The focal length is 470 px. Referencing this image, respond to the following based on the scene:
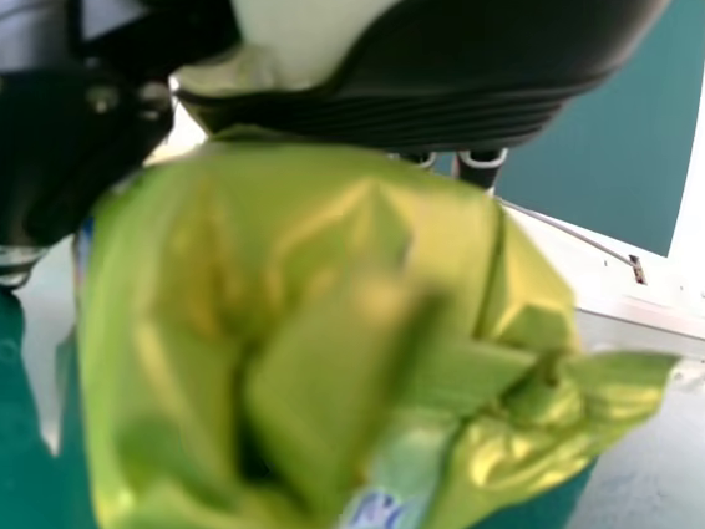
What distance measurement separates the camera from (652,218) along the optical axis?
607mm

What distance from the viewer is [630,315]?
509mm

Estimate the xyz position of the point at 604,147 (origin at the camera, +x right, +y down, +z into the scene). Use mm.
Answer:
(338, -160, 569)

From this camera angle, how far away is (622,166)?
0.58 metres

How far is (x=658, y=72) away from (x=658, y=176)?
153mm

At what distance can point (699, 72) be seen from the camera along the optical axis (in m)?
0.58

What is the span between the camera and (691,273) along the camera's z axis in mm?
592

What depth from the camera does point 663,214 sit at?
24.06 inches

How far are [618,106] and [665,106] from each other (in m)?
0.10

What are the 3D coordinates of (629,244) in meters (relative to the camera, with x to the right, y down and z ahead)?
(0.395, -0.030, 0.602)

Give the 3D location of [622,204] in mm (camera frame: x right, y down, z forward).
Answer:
(376, -86, 592)

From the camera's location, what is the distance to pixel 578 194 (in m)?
0.57

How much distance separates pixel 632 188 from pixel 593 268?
178 millimetres

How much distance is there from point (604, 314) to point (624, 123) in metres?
0.27

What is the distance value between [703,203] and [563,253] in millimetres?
356

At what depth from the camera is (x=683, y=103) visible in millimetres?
582

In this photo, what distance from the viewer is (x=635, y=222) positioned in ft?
1.97
